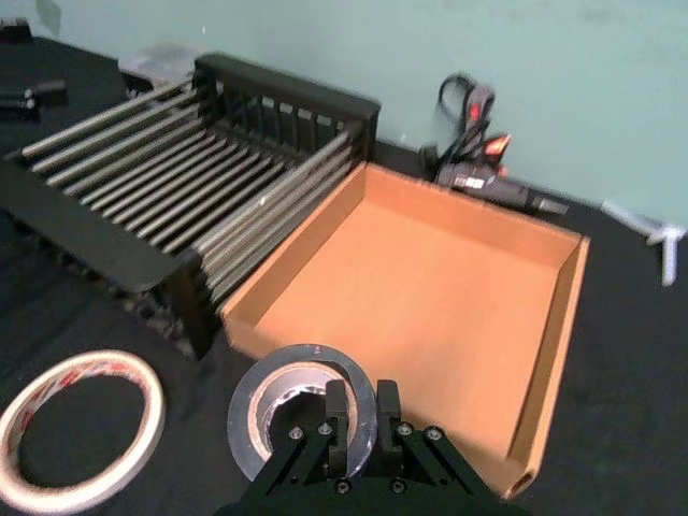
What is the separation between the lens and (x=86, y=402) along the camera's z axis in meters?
0.267

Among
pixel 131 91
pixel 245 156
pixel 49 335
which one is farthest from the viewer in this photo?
pixel 131 91

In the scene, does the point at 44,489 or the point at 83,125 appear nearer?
the point at 44,489

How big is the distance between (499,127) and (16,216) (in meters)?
0.408

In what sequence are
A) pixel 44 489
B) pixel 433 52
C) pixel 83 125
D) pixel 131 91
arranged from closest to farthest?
pixel 44 489
pixel 83 125
pixel 433 52
pixel 131 91

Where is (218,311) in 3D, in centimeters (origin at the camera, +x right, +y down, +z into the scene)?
(-9.0, 3.3, 29.8)

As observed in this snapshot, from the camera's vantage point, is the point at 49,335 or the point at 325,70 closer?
the point at 49,335

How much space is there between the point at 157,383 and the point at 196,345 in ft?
0.106

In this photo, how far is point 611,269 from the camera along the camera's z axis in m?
0.362

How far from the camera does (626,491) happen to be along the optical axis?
0.239 m

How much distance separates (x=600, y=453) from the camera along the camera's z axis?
0.254 m

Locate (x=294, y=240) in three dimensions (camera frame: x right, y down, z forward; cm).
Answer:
(-4.0, -1.8, 31.9)

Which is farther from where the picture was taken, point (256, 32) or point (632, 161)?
point (256, 32)

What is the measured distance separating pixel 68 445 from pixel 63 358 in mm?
66

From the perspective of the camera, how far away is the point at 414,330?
31.2 centimetres

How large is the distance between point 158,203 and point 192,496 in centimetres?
25.6

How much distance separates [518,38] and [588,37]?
55mm

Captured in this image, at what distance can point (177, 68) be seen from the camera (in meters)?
0.522

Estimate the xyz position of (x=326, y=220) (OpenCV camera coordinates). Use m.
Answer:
(-0.017, -0.037, 0.359)

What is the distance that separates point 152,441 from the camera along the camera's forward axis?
9.60 inches

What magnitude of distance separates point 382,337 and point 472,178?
191 mm

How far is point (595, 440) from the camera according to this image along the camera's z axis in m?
0.259

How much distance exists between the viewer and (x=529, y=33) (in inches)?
14.18
